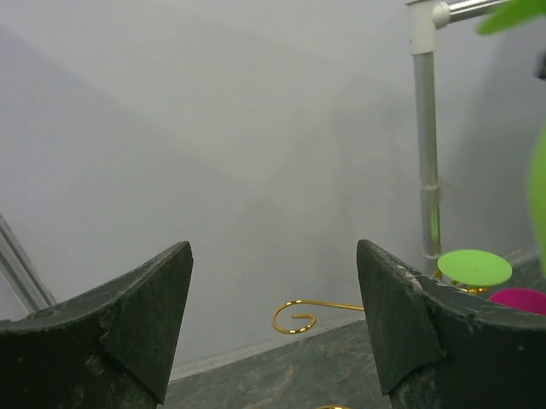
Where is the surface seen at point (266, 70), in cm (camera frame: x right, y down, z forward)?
(-1.9, -21.5, 53.3)

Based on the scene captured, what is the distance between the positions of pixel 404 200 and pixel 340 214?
0.13m

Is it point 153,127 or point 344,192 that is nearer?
point 153,127

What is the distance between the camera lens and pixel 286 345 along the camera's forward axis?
71.2 cm

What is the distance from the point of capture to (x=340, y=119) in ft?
1.89

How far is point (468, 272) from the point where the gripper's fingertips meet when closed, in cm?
32.1

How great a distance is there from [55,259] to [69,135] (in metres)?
0.23

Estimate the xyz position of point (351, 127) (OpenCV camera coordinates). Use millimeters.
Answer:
(129, -134, 583)

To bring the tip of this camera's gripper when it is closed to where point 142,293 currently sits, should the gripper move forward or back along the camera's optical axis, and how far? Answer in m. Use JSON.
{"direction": "back", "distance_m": 0.055}

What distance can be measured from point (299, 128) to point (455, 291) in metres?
0.51

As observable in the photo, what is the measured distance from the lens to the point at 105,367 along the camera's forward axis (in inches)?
2.91

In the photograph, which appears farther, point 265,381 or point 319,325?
point 319,325

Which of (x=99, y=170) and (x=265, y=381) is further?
(x=265, y=381)

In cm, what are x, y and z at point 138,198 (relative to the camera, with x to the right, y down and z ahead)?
(-24.4, -0.9, 57.9)

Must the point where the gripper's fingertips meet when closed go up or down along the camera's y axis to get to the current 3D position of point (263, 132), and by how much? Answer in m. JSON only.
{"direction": "up", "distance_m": 0.141}

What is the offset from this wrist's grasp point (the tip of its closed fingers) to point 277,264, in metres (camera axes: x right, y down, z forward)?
(0.001, 0.100, 0.508)

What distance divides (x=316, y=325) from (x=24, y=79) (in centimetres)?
68.5

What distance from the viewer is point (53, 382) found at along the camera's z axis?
0.194 ft

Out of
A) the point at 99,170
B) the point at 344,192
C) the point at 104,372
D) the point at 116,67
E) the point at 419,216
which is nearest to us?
the point at 104,372

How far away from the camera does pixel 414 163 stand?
62.5 centimetres

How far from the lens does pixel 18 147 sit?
52.6 centimetres

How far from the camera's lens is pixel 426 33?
340mm

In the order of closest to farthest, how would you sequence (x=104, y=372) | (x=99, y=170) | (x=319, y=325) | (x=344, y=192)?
(x=104, y=372)
(x=99, y=170)
(x=344, y=192)
(x=319, y=325)

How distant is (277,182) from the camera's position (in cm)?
59.9

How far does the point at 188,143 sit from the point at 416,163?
41.8 cm

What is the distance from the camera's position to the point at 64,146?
0.53 meters

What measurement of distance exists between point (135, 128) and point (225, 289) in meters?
0.34
